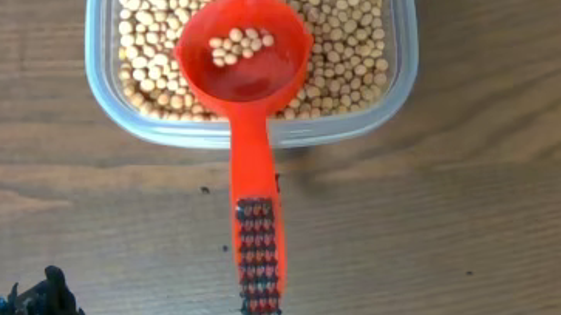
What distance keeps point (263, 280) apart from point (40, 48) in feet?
0.686

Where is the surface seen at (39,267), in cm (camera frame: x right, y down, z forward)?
(-13.6, 6.2, 29.7)

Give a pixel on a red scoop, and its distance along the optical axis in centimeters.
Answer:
[244, 57], 26.7 centimeters

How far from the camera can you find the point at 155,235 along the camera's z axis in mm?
300

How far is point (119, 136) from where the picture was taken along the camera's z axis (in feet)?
1.006

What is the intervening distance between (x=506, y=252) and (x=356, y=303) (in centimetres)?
9.7

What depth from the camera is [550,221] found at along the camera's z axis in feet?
0.998

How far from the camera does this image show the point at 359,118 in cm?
23.9

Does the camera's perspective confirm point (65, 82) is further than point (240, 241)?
Yes

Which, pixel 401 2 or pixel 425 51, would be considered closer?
pixel 401 2

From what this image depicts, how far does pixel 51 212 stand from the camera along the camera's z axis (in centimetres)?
30.1

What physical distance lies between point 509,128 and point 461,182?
0.159 ft

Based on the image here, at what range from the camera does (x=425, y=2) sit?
322mm

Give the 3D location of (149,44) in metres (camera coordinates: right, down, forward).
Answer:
(-0.067, -0.058, 0.257)

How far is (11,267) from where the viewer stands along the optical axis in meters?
0.297

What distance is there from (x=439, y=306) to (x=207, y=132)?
0.173m

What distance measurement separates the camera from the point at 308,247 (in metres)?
0.300

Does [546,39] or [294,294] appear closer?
[294,294]
